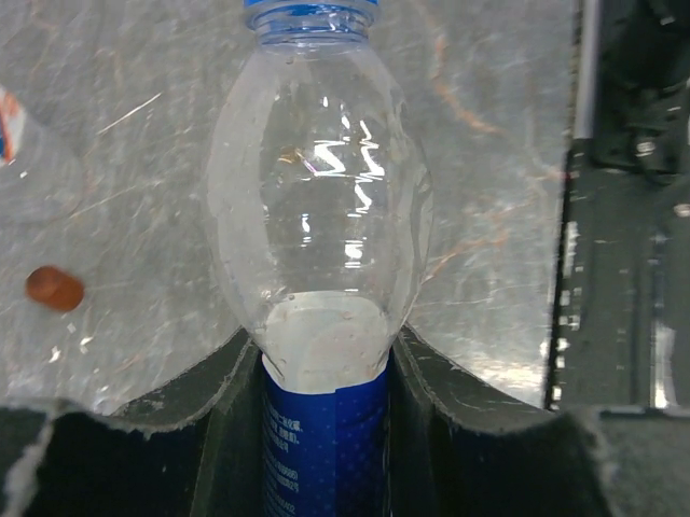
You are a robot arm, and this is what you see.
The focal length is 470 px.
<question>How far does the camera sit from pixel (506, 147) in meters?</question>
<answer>0.382m.</answer>
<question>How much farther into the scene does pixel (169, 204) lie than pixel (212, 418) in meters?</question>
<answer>0.322m.</answer>
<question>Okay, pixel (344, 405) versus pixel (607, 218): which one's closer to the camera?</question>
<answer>Pixel (344, 405).</answer>
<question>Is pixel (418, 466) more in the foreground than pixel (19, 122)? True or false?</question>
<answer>True.</answer>
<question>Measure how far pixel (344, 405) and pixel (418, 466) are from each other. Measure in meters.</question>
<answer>0.019m.</answer>
